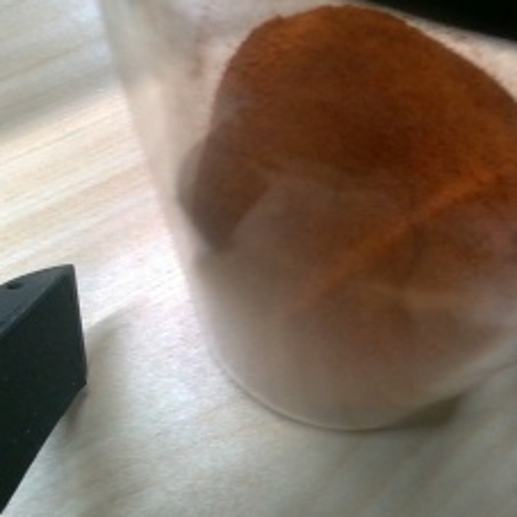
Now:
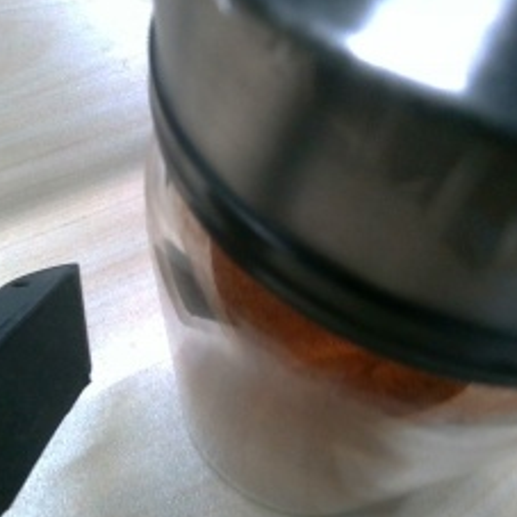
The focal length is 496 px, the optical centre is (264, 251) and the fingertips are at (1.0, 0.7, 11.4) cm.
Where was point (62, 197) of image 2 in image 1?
[54, 110]
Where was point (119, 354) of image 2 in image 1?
[126, 270]
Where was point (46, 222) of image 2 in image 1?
[40, 137]
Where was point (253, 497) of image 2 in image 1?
[285, 413]
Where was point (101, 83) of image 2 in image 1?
out of view
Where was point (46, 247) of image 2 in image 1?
[41, 163]
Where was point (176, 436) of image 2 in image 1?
[195, 353]
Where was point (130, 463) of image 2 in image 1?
[146, 383]
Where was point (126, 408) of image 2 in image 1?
[138, 328]
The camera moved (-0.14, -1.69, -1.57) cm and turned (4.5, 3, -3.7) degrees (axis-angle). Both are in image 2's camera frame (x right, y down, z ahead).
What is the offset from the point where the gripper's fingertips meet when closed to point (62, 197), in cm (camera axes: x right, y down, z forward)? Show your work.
In image 1: (54, 110)
Lens distortion: small
Without the rotation = (54, 110) rotated by (-4.5, -3, 3.7) degrees = (36, 134)
Parallax in y = 134 - 197 = -63 px
Pixels from centre = 134 - 251 = -117 px
Depth = (focal length · move down - pixels from centre · move ahead) / parallax = (496 · (-1.69) - (-117) · (-1.57)) / (-63) = (-838.24 - 183.69) / (-63) = -1021.93 / (-63) = 16.2 cm
Right of the camera = (x - centre x) · depth / focal length = (62 - 264) · 16.2 / 496 = -6.6 cm
Down from the camera = (y - centre y) · depth / focal length = (197 - 251) · 16.2 / 496 = -1.8 cm
From the fingertips = (right, down, depth) - fingertips = (-6.6, -1.8, 16.2) - (1.0, 0.7, 11.4) = (-7.6, -2.5, 4.8) cm
If I closed now, would that point be between the fingertips? no
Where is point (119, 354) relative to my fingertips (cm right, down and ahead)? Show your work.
In image 1: (126, 270)
Lens distortion: small
Without the rotation = (126, 270) rotated by (-4.5, -3, 3.7) degrees = (95, 300)
Parallax in y = 300 - 354 = -54 px
Pixels from centre = 300 - 251 = 49 px
Depth = (focal length · move down - pixels from centre · move ahead) / parallax = (496 · (-1.69) - 49 · (-1.57)) / (-54) = (-838.24 - (-76.93)) / (-54) = -761.31 / (-54) = 14.1 cm
Right of the camera = (x - centre x) · depth / focal length = (119 - 264) · 14.1 / 496 = -4.1 cm
Down from the camera = (y - centre y) · depth / focal length = (354 - 251) · 14.1 / 496 = 2.9 cm
From the fingertips = (right, down, depth) - fingertips = (-4.1, 2.9, 14.1) - (1.0, 0.7, 11.4) = (-5.1, 2.2, 2.7) cm
If I closed now, would that point be between the fingertips? no
